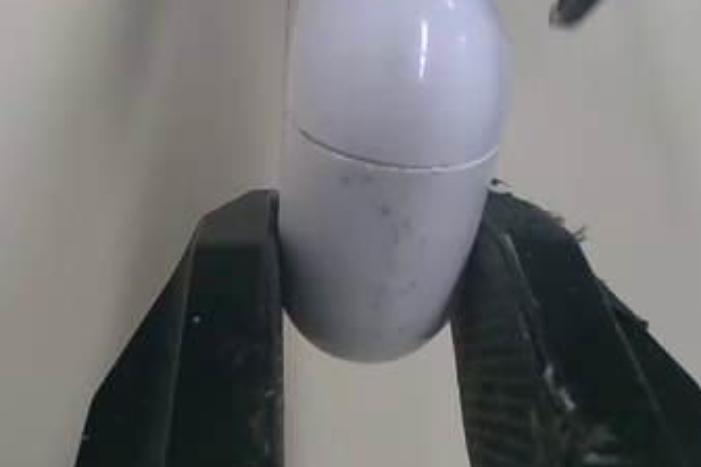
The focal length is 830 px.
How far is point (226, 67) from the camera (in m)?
0.21
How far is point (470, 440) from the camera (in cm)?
7.8
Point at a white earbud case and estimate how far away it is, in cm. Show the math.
Position in the image: (391, 144)
Edge pixels: (284, 117), (501, 129)
Size in the image = sqrt((501 - 284)^2 + (129 - 117)^2) = 217 px
Real size ≈ 1.9 cm
Distance from the camera = focal length * real size / size in the image = 830 * 1.9 / 217 = 7.3 cm
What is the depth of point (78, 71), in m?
0.20
